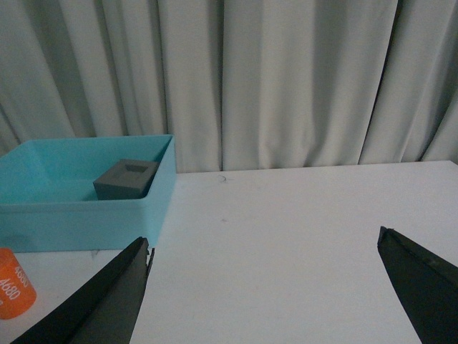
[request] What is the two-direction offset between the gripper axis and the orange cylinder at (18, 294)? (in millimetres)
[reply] left 271 mm, down 233 mm
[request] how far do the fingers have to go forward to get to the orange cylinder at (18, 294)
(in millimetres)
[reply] approx. 153 mm
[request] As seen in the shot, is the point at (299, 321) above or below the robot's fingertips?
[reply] below
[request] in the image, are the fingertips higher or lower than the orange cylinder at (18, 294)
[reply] higher
